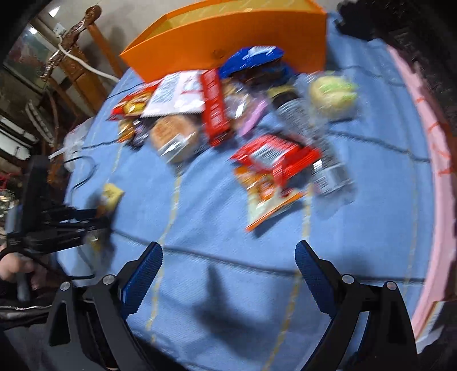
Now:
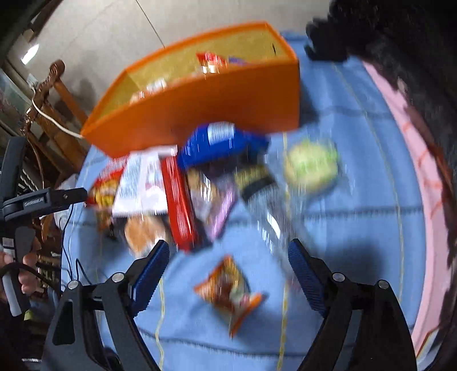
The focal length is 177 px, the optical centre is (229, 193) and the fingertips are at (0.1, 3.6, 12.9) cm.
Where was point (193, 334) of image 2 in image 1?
[203, 240]
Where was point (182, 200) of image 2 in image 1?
[218, 100]
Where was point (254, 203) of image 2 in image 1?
[284, 109]
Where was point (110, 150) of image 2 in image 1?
[146, 72]
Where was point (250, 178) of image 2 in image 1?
[282, 92]
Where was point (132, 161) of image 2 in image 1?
[169, 77]
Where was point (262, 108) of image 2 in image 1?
[295, 46]
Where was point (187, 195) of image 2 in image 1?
[223, 98]
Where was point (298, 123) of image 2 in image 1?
[324, 68]
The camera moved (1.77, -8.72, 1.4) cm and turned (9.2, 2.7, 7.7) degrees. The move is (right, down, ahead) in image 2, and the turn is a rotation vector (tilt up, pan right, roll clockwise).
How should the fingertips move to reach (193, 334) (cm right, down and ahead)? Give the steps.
In image 1: (203, 240)
Lens distortion: too large to triangulate
Depth by eye ≈ 16.8 cm
Right of the camera ≈ -4.5 cm
Down from the camera ≈ 18.0 cm
Offset = (right, down, depth) - fingertips = (-4.5, 18.0, 16.8) - (0.1, 3.6, 12.9) = (-4.6, 14.4, 3.9) cm
Would the fingertips close on that exact spot? no
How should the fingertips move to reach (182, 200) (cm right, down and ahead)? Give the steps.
In image 1: (218, 100)
Lens distortion: too large to triangulate
Depth by eye ≈ 19.6 cm
Right of the camera ≈ -5.3 cm
Down from the camera ≈ 0.9 cm
Offset = (right, down, depth) - fingertips = (-5.3, 0.9, 19.6) - (0.1, 3.6, 12.9) = (-5.4, -2.7, 6.7) cm
Would the fingertips close on that exact spot? no
